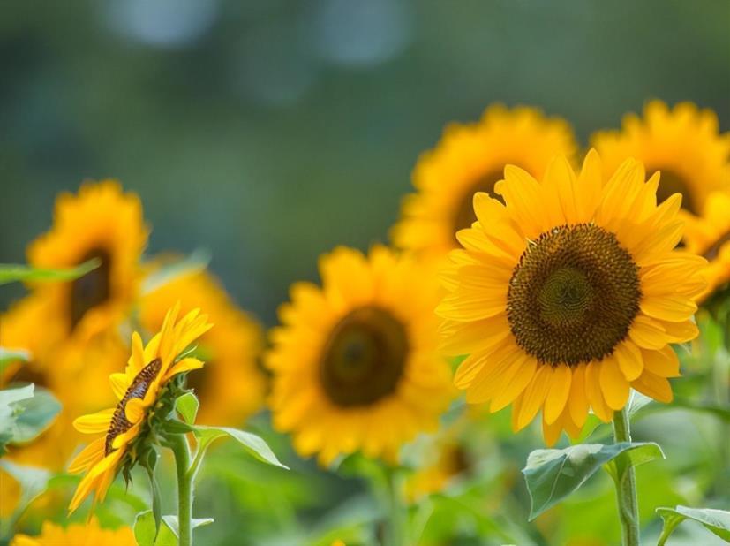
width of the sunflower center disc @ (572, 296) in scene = 7 centimeters
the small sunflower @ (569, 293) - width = 15 centimeters
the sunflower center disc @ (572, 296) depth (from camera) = 107 centimeters
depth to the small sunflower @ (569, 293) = 107 centimeters
